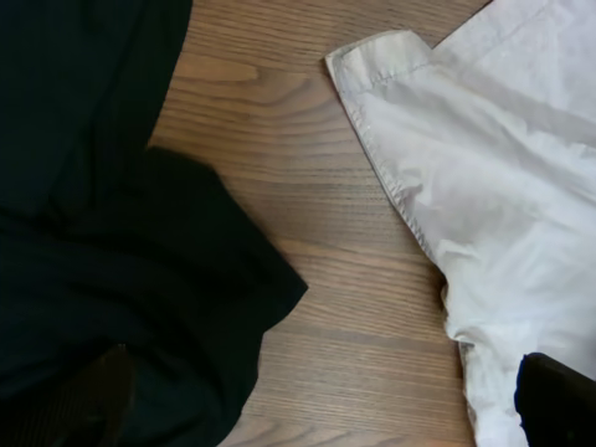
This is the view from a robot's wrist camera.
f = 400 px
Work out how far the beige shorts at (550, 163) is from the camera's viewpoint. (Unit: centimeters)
31.2 centimeters
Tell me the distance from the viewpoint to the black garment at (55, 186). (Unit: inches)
11.1 inches
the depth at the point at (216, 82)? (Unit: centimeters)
30.2 centimeters
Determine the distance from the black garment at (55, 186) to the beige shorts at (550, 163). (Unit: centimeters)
37.0 centimeters
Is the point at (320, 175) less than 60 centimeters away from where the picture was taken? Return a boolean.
True
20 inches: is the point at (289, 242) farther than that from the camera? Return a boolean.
False
